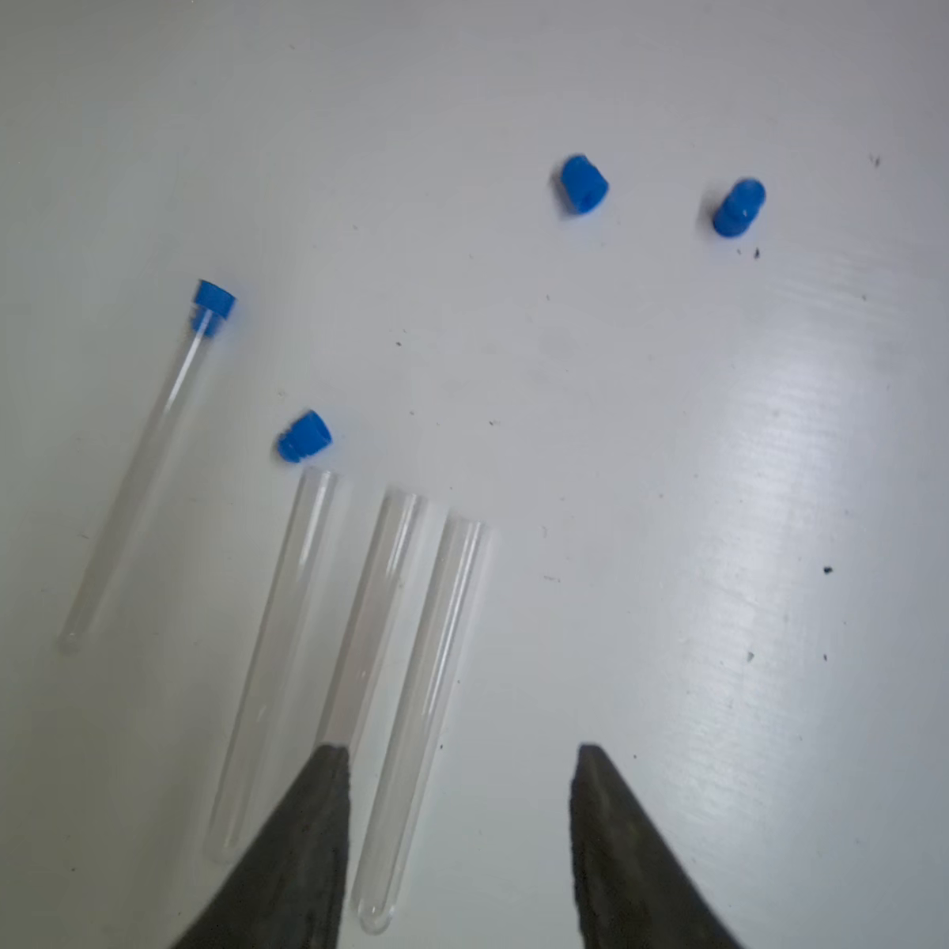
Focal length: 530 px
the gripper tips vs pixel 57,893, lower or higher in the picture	higher
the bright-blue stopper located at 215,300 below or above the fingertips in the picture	above
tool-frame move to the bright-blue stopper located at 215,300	11 centimetres to the left, then 5 centimetres up, then 19 centimetres forward
